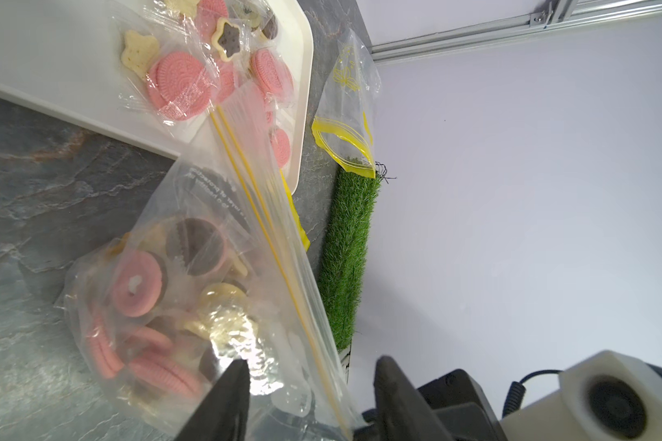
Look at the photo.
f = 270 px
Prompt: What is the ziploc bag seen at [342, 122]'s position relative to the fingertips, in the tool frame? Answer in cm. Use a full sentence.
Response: The arm brings its fingertips to the ziploc bag seen at [342, 122] by translating the gripper 6.0 centimeters right, 1.6 centimeters up and 40.7 centimeters forward.

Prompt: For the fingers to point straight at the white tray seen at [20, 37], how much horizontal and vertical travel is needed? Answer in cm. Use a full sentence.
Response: Pointing the fingers straight at the white tray calls for a shift of 14.9 centimeters left and 10.2 centimeters up.

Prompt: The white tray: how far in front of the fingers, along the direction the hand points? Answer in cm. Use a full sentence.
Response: The approach-axis offset between the TCP and the white tray is 10.5 centimeters.

